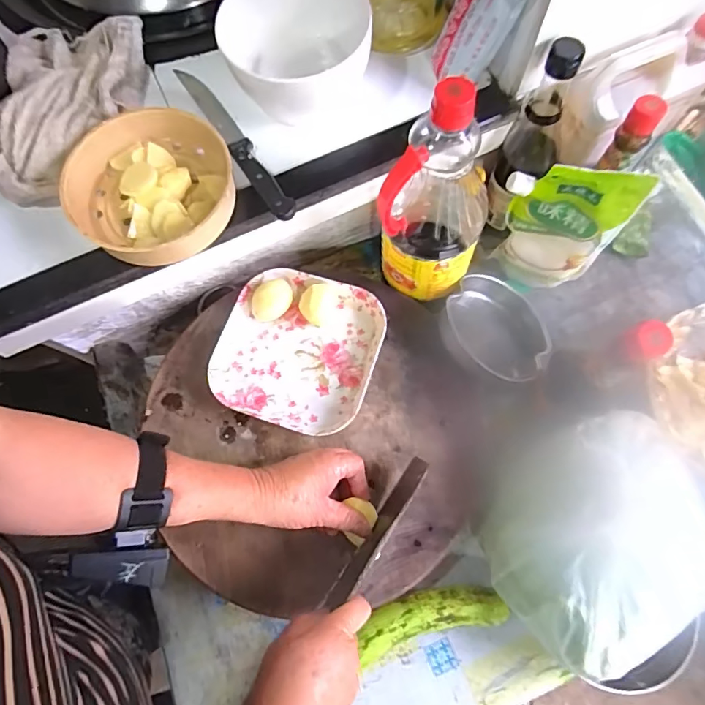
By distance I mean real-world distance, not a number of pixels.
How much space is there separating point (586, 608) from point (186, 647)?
0.397 metres

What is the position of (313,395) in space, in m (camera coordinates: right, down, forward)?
(-0.044, 0.048, 0.526)

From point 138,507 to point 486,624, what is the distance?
0.356 metres

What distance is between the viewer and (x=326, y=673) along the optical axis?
0.348 meters

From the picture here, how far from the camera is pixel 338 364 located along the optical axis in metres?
0.536

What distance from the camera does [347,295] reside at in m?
0.556

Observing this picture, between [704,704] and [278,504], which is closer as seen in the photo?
[278,504]

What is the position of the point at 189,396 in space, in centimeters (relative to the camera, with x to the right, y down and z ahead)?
(-18.7, 5.0, 53.7)

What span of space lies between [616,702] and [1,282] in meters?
1.456

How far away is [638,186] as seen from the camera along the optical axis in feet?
1.522

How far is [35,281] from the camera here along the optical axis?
464 millimetres

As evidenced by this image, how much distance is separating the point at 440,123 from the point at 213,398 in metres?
0.361

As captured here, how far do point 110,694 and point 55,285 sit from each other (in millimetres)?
355

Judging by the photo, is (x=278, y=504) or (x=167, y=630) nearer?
(x=278, y=504)

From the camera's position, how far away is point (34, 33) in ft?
1.766

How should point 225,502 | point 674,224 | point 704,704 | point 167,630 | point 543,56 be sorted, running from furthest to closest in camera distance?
point 704,704 > point 674,224 > point 167,630 > point 543,56 > point 225,502

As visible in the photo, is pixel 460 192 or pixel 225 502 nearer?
pixel 225 502

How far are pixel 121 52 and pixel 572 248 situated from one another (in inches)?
21.96

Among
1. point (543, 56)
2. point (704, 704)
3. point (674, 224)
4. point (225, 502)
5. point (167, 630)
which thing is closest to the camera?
point (225, 502)

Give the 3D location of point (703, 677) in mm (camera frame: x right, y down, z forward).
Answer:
(798, 738, 1064)

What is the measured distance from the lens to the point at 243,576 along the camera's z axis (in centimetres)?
47.0

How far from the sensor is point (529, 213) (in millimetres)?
540

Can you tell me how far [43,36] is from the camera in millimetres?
539
